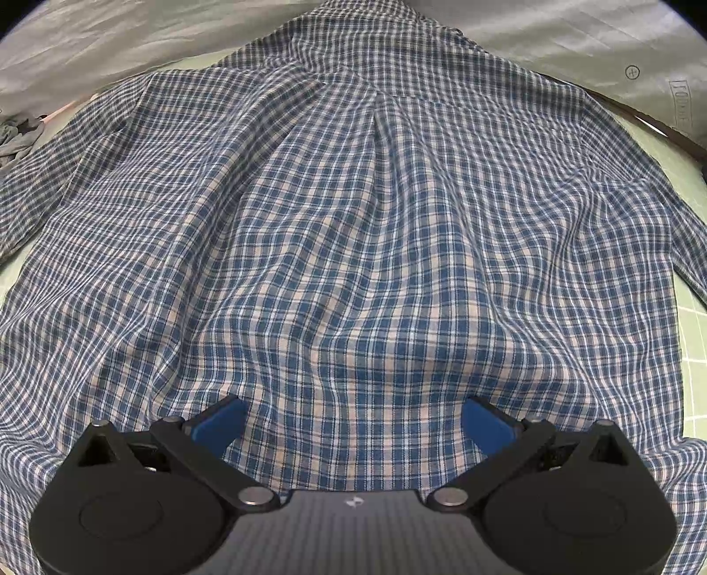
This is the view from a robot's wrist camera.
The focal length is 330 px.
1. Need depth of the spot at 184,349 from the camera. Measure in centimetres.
16.0
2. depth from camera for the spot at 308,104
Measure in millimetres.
235
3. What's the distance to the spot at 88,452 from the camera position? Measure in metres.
0.067
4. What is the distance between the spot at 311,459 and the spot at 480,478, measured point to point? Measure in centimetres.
9.1
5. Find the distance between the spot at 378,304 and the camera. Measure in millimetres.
171
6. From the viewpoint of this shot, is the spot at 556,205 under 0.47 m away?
Yes
